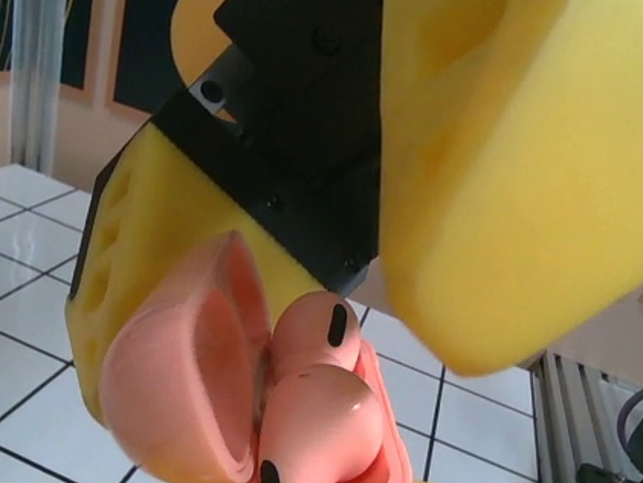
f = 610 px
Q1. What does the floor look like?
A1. The floor has pale tiles with dark lines between them.

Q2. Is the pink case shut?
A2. No, its lid is open.

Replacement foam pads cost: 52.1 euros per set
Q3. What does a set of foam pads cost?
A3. 52.1 euros per set

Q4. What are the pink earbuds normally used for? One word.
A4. Listening

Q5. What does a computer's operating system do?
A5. It manages the computer's hardware and runs its programs.

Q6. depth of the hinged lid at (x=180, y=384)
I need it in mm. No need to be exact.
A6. 60 mm

